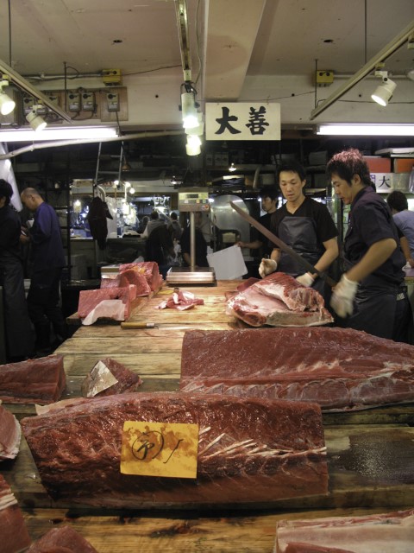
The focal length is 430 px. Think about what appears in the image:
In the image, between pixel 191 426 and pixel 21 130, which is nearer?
pixel 191 426

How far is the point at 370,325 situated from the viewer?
389 centimetres

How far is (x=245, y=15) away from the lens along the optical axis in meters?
4.85

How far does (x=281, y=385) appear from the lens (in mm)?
2090

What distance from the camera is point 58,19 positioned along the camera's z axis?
599cm

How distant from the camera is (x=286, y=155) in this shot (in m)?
12.6

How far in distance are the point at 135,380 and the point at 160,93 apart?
721cm

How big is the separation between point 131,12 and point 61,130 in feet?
8.78

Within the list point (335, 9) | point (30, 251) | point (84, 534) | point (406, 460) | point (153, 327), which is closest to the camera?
point (84, 534)

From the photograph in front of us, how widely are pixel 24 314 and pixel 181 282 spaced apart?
2949 mm

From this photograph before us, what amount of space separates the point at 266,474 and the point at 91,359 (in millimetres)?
1683

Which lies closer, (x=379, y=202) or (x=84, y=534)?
(x=84, y=534)

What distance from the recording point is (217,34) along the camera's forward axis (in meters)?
5.30

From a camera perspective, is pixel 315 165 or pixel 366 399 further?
pixel 315 165

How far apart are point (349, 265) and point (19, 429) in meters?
3.24

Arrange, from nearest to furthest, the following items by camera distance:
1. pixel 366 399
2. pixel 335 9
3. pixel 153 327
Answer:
pixel 366 399 < pixel 153 327 < pixel 335 9

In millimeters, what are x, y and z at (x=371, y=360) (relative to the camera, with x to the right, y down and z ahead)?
(830, 425, 2197)

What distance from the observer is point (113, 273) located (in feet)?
20.6

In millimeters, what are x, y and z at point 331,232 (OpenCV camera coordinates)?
(1455, -518, 5074)

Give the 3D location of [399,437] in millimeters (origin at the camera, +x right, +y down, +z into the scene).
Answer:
(808, 674, 1821)

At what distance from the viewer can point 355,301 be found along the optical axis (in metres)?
3.98

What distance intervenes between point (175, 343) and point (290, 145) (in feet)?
35.3

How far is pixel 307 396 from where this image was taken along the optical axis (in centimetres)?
205
